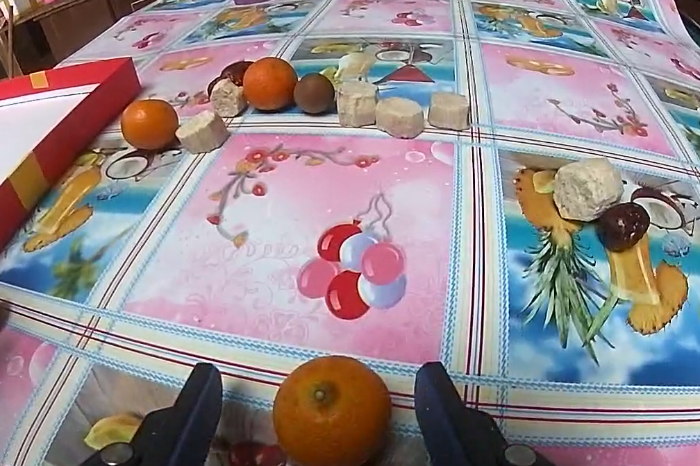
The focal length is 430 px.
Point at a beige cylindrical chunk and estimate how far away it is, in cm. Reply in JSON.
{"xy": [203, 132], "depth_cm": 21.8}
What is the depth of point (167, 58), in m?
0.356
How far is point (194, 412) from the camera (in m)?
0.088
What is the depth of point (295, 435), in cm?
10.0
